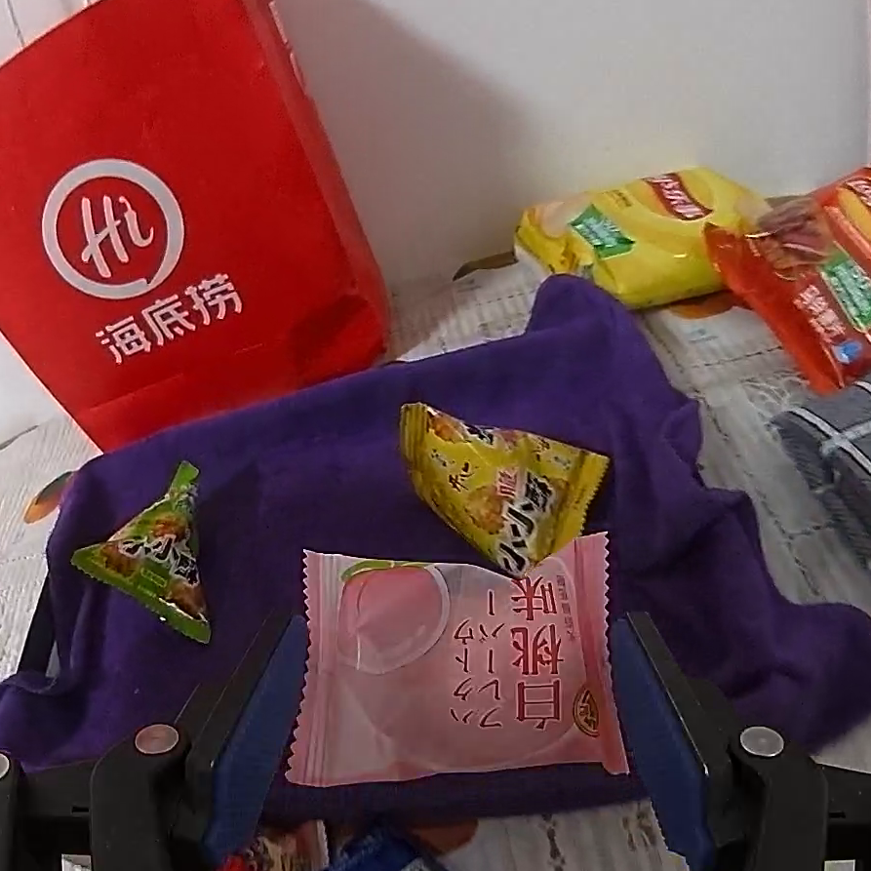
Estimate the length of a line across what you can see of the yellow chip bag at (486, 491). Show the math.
Physical size ≈ 4.7 cm
Endpoints: (471, 543), (506, 430)
Apparent size = √((506 − 471)² + (543 − 430)²) = 118 px
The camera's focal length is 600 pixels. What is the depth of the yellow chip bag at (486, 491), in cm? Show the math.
Distance from the camera = focal length × physical size / apparent size = 600 × 4.7 / 118 = 23.9 cm
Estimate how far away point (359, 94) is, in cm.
34.1
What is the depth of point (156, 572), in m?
0.250
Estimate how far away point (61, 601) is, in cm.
27.1
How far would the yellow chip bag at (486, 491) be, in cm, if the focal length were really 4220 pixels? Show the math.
Distance from the camera = focal length × physical size / apparent size = 4220 × 4.7 / 118 = 168.1 cm
